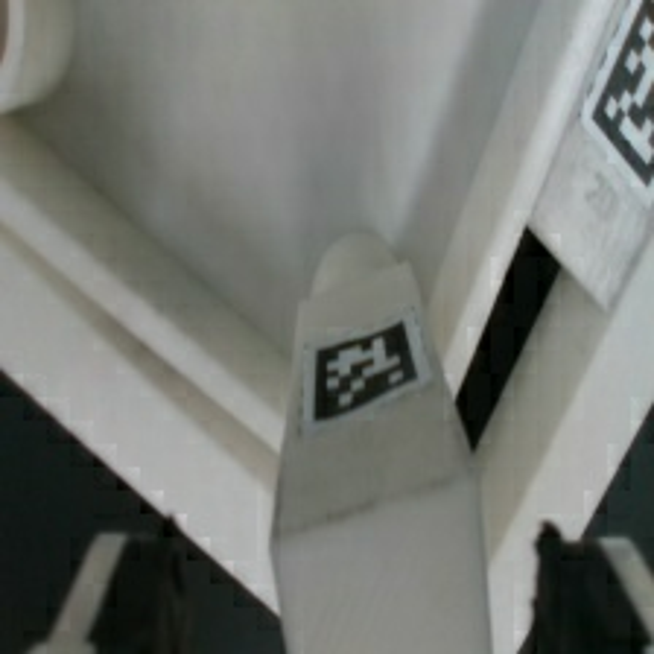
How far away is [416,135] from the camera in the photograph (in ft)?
0.46

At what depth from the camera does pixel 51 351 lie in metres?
0.13

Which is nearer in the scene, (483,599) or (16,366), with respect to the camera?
(483,599)

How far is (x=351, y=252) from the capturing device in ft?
0.47

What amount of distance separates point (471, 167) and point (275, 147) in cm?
6.0

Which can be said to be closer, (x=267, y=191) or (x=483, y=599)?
(x=483, y=599)

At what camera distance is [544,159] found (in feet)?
0.38

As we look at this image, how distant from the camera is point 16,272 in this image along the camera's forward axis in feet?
0.42

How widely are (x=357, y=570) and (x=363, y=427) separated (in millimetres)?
16

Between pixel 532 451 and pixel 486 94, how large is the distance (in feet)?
0.20

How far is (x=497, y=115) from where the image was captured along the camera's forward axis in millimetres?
137

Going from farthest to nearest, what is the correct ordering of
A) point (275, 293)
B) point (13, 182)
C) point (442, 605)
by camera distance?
1. point (275, 293)
2. point (13, 182)
3. point (442, 605)

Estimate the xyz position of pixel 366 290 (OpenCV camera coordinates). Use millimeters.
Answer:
(9, -5, 118)

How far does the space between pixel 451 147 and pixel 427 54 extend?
0.02m

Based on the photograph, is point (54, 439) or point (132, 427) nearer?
point (132, 427)

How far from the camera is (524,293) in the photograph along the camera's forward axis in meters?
0.15

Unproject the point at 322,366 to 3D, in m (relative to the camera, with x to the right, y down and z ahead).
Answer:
(-0.002, 0.005, 0.097)

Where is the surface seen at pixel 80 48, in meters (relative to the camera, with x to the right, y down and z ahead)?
(-0.073, -0.045, 0.135)

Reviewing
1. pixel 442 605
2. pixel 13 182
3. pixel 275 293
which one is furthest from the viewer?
pixel 275 293

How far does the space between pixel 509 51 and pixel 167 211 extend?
107 mm

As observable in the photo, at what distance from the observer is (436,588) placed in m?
0.07

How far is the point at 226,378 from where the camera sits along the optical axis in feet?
0.43

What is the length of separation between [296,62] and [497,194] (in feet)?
0.20
